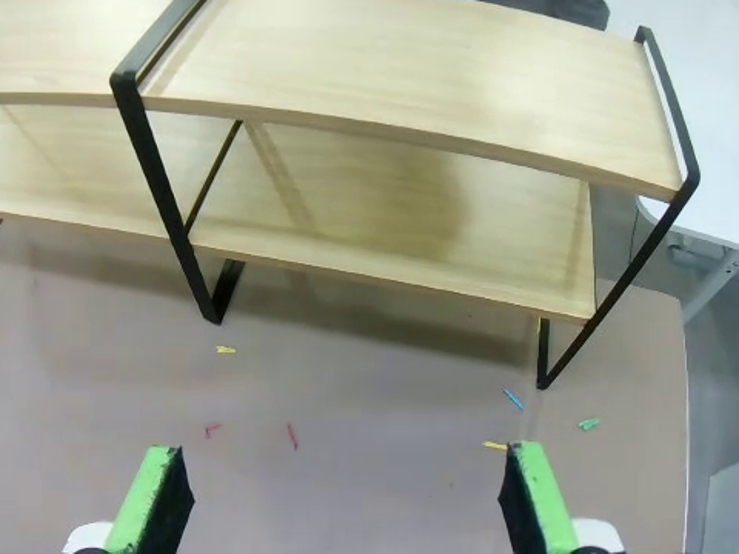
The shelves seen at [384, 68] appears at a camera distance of 38.9 centimetres.
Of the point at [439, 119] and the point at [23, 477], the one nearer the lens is the point at [439, 119].
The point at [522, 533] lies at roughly 10.8 centimetres from the camera.
